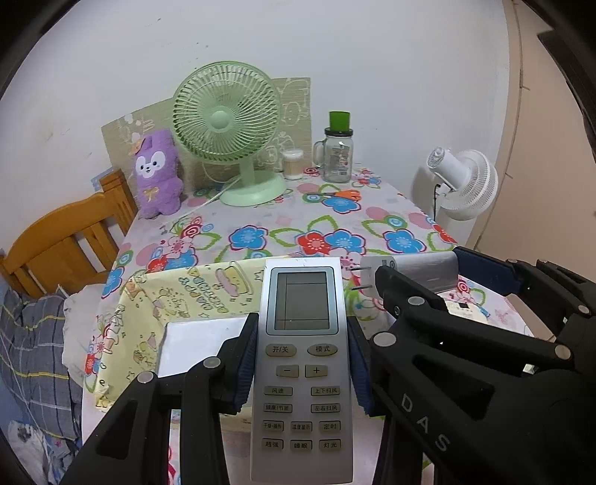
- Estimate the distance from the camera to the silver remote control at (302, 358). Reply in plain English.
- The scene depth at the silver remote control at (302, 358) is 9.7 centimetres.
- Pick the nearer of the spot at (401, 106) and the block at (421, 268). Reply in plain English.
- Comparing the spot at (401, 106) and the block at (421, 268), the smaller distance from the camera belongs to the block at (421, 268).
- Along the viewing direction, how far away is the spot at (297, 90)? Reply in plain English.
- The range from the camera to the spot at (297, 90) is 49.6 centimetres.
- Which sits further from the lens, the spot at (379, 237) or the spot at (361, 122)? Reply in plain English.
- Of the spot at (361, 122) and the spot at (379, 237), the one farther from the camera is the spot at (361, 122).
- the spot at (340, 179) or the spot at (247, 443) nearer to camera
Reply in plain English.
- Between the spot at (340, 179) and the spot at (247, 443), the one closer to the camera is the spot at (247, 443).
- How far from the camera would you say the spot at (123, 162) is? Reply in plain English.
- Seen from the camera, the spot at (123, 162) lies at a depth of 45.7 centimetres.
